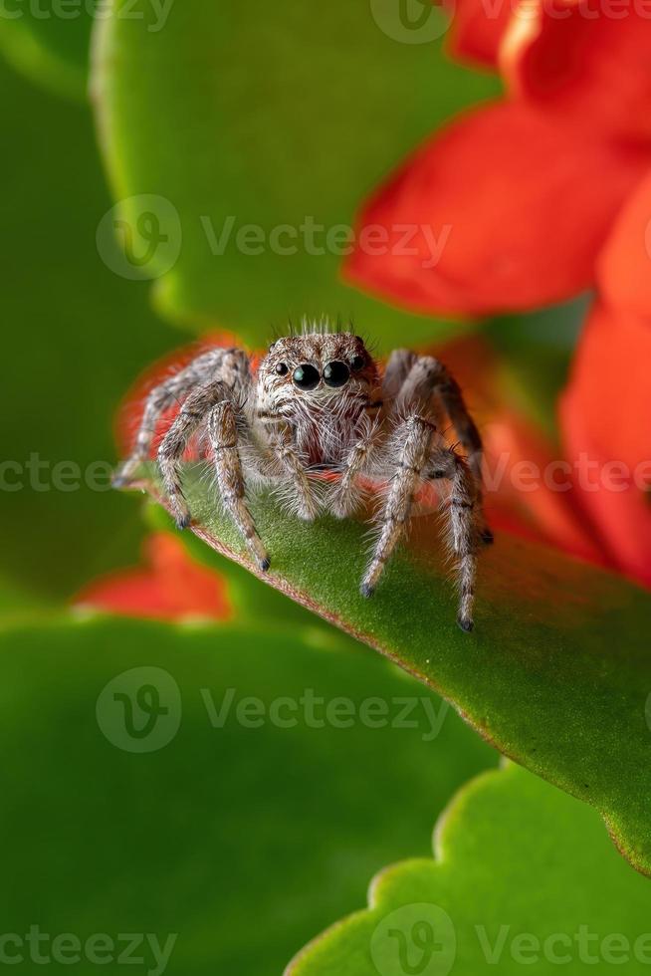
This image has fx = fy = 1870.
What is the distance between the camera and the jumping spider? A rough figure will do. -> 0.07 meters
